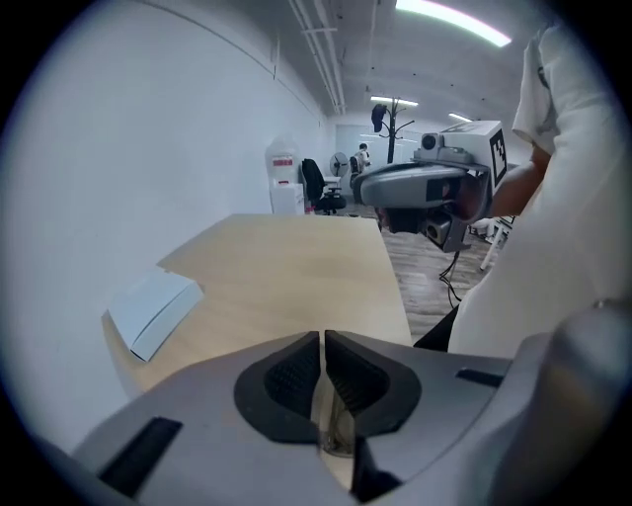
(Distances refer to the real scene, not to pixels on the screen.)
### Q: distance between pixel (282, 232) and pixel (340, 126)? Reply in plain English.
The Euclidean distance from pixel (282, 232) to pixel (340, 126) measures 4955 millimeters.

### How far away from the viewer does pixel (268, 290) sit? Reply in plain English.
The camera is separated from pixel (268, 290) by 406 millimeters.

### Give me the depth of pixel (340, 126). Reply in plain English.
Along the camera's viewing axis, pixel (340, 126) is 3726 millimeters out.

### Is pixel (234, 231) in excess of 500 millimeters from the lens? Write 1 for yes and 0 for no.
1

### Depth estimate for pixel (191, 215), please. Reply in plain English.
The distance from the camera to pixel (191, 215) comes out to 677 millimeters.

